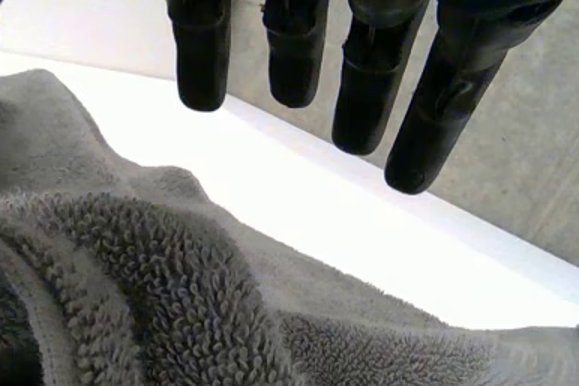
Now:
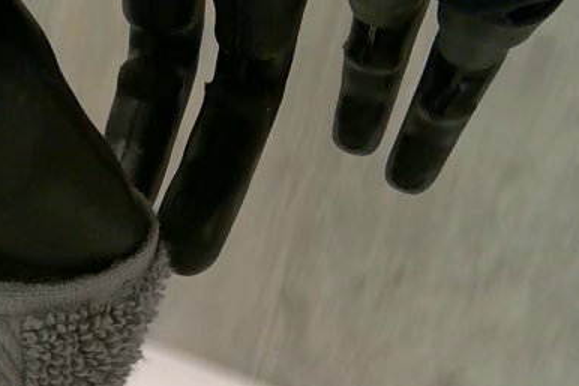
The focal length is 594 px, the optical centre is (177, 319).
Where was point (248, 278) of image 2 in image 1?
[559, 123]
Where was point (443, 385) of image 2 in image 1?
out of view
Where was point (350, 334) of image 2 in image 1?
out of view
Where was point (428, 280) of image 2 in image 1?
out of view
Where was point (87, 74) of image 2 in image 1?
out of view
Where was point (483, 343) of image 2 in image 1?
out of view
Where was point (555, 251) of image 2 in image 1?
out of view
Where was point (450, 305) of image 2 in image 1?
out of view
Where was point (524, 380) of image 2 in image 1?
out of view
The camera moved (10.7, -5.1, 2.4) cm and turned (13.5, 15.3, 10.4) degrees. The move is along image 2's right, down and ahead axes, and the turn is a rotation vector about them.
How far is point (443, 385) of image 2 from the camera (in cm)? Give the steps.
Match in image 1: out of view, so can't triangulate
Depth by eye ≈ 60.1 cm
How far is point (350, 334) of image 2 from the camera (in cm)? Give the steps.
Match in image 1: out of view, so can't triangulate
Depth by eye ≈ 65.1 cm
